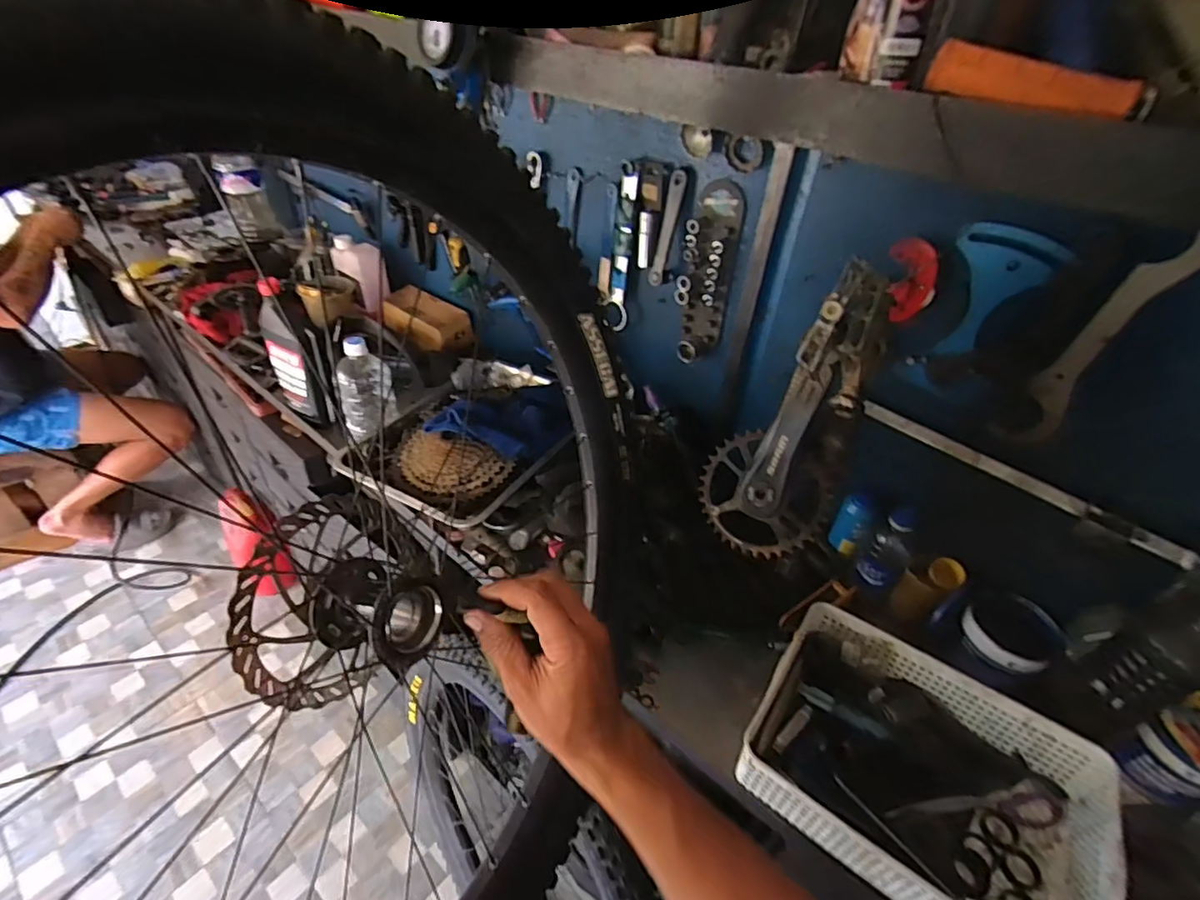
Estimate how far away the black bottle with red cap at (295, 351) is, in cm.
101.3
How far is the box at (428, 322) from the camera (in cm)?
129.5
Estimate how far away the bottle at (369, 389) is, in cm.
95.1
